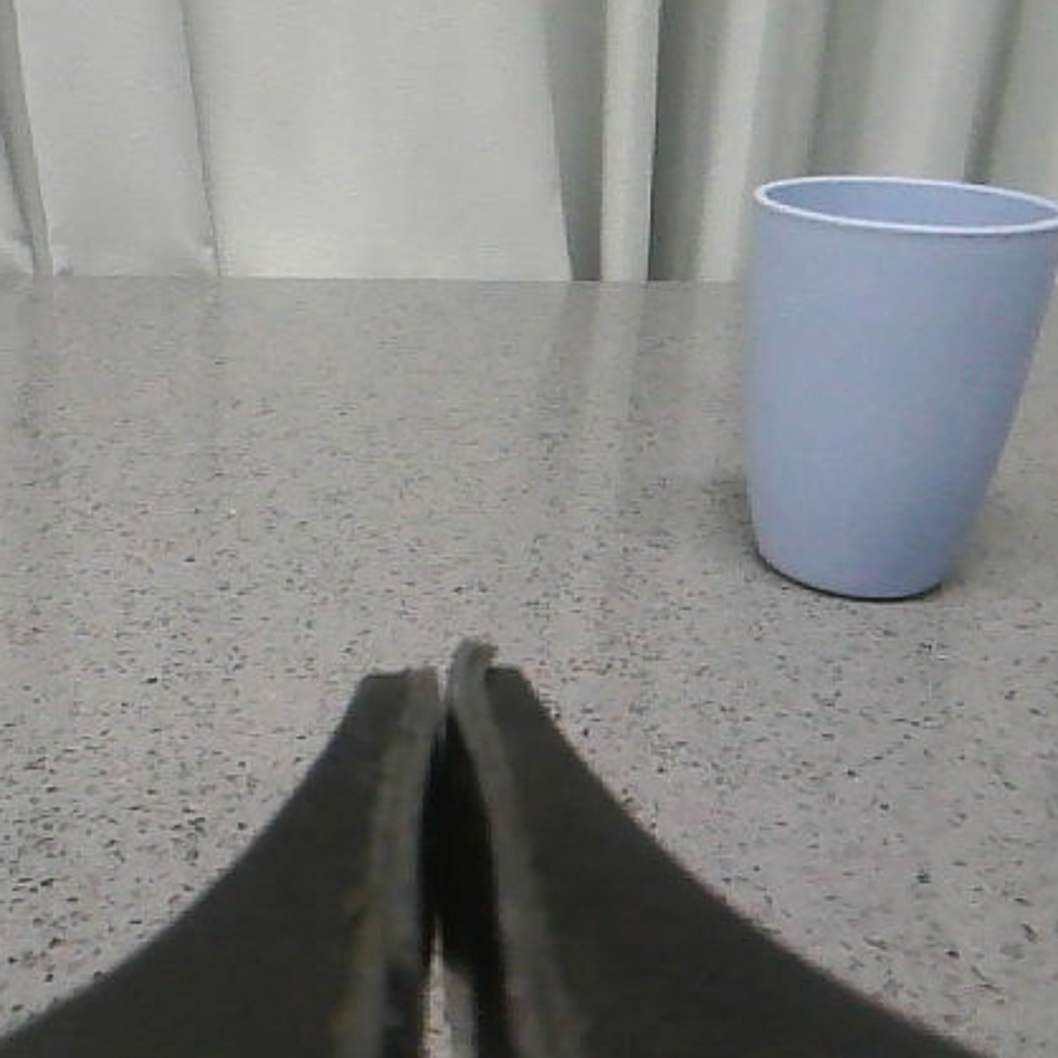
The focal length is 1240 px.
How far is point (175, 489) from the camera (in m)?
0.41
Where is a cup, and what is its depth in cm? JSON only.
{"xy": [902, 289], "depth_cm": 29.9}
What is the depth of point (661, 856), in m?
0.08
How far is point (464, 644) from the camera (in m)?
0.31
